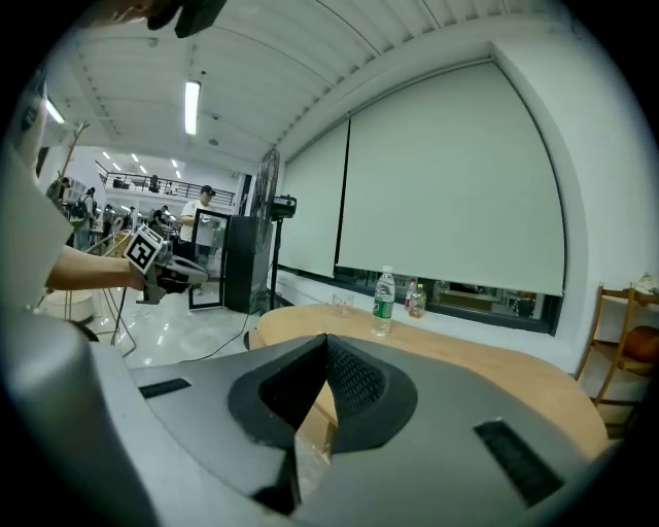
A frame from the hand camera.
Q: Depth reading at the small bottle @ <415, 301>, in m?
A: That's 0.83 m.
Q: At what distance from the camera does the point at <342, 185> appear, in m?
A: 1.57 m, roughly.
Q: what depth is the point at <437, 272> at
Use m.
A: Roughly 0.88 m from the viewpoint.
